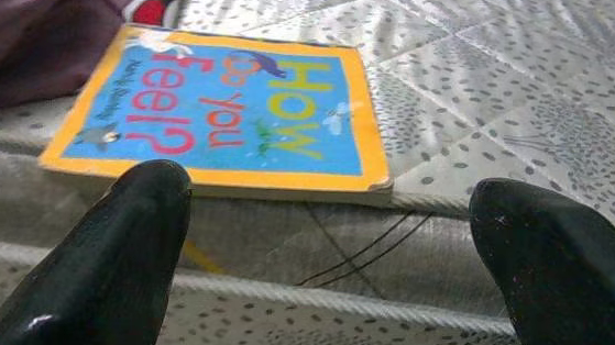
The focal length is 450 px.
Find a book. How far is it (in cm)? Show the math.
Pixel: (224, 110)
Endpoints: (78, 97), (375, 125)
Apparent size = √((375 − 78)² + (125 − 97)²) = 298 px
True size ≈ 18.7 cm
Depth = focal length × true size / apparent size = 450 × 18.7 / 298 = 28.2 cm
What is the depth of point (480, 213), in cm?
9.7
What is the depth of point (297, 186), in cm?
24.1
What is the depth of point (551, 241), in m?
0.072
